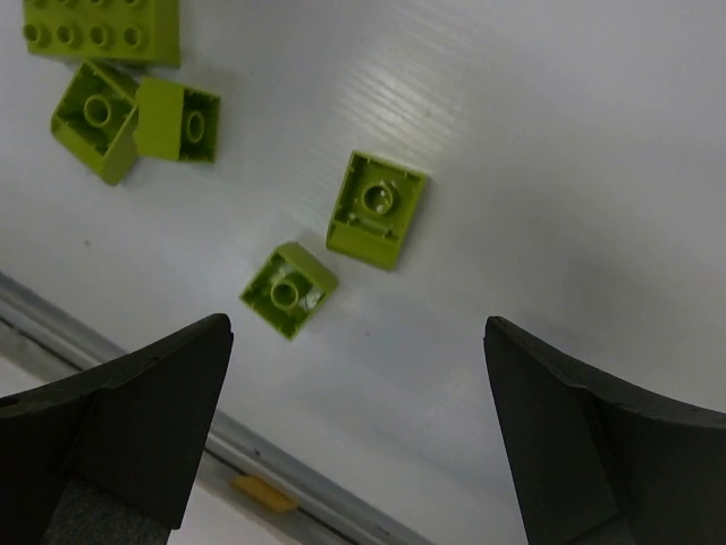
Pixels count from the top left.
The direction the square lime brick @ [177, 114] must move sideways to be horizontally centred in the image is right.
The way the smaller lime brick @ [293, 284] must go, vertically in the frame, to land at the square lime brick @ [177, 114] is up.
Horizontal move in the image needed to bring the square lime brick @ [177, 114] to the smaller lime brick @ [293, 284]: right.
